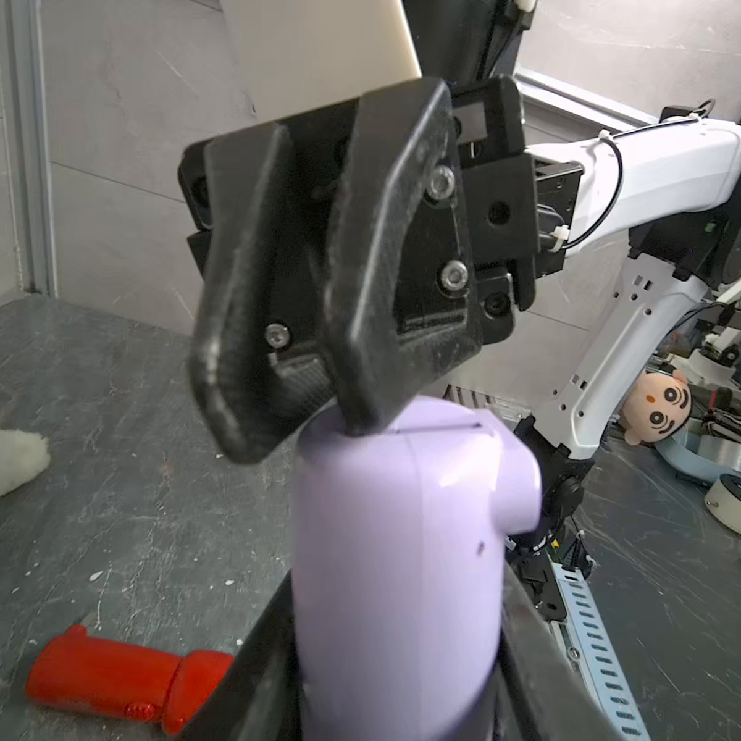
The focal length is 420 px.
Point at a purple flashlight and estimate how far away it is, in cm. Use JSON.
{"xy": [397, 564], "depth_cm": 6.0}
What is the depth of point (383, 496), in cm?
6.0
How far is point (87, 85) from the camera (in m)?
0.614
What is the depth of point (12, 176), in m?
0.629
